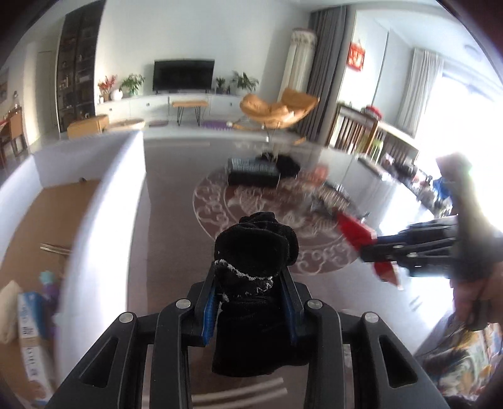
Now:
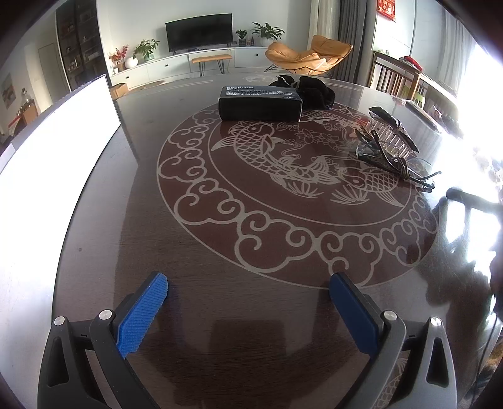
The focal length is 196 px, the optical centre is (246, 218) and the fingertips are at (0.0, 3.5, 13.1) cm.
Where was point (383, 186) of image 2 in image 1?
[327, 227]
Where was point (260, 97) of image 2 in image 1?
[254, 173]
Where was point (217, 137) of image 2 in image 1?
[228, 196]
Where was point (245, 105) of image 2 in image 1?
[244, 176]
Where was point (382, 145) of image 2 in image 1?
[327, 203]
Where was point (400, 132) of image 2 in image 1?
[339, 194]
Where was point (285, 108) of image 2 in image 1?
[269, 179]
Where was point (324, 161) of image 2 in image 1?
[292, 214]
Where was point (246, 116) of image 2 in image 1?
[243, 182]
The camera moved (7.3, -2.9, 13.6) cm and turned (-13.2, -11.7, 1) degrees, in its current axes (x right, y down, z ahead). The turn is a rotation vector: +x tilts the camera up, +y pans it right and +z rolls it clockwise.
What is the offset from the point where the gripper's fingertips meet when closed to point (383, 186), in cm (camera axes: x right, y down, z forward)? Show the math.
Match in image 1: (327, 227)
Lens distortion: too large to triangulate
Estimated depth ≈ 17.0 cm
Right of the camera ≈ 14.6 cm
Down from the camera ≈ -3.4 cm
Offset = (right, down, depth) - fingertips = (14.6, -3.4, 17.0) - (0.0, 3.5, 13.1) = (14.6, -6.9, 3.9) cm
Between the fingers? no
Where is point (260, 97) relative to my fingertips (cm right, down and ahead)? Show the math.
Match in image 1: (254, 173)
Lens distortion: large, but it mostly cancels out here
With the camera's turn undone = (254, 173) rotated by (13.2, 11.7, -1) degrees = (296, 119)
Disparity in x = 296 - 260 = 36 px
Pixels from centre = 296 - 246 = 50 px
Depth = (focal length · move right - pixels from centre · move ahead) / disparity = (196 · 7.3 - 50 · 13.6) / 36 = (1430.8 - 680) / 36 = 750.8 / 36 = 20.9 cm
Right of the camera ≈ 1.7 cm
Down from the camera ≈ -15.1 cm
Offset = (right, down, depth) - fingertips = (1.7, -15.1, 20.9) - (0.0, 3.5, 13.1) = (1.7, -18.6, 7.8) cm
Between the fingers? no
